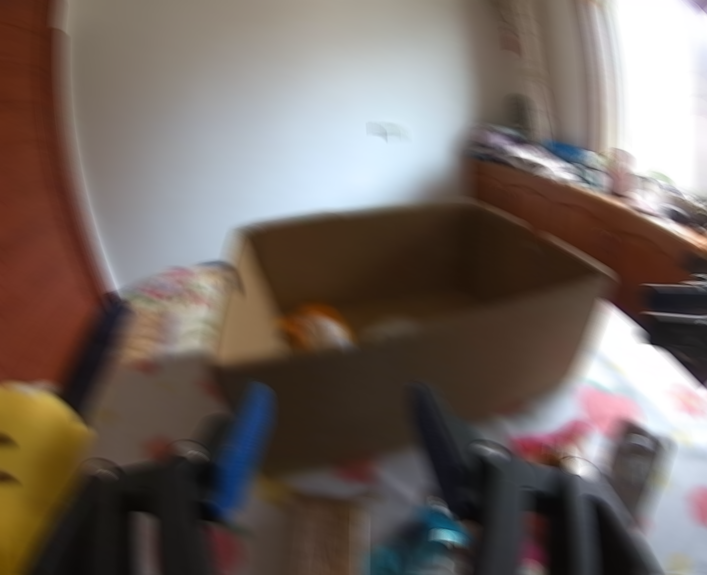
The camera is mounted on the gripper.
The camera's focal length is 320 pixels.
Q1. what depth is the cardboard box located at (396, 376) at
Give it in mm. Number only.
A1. 178

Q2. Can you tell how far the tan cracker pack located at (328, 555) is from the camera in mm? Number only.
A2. 139

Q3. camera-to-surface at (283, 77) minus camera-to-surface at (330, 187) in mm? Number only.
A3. -397

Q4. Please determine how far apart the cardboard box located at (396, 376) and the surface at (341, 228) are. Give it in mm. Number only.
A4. 233

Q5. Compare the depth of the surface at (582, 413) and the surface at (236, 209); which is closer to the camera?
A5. surface at (582, 413)

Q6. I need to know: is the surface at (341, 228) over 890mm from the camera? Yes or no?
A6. No.

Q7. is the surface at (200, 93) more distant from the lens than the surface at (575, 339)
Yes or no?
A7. Yes.

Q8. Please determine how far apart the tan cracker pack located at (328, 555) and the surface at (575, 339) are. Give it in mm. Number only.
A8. 247

